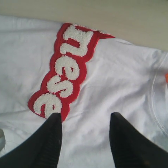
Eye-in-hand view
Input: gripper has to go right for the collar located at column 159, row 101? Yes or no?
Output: yes
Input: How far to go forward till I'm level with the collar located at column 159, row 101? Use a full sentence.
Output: Moving straight along its axis, the tool tip reaches the level of the collar located at column 159, row 101 after 120 mm.
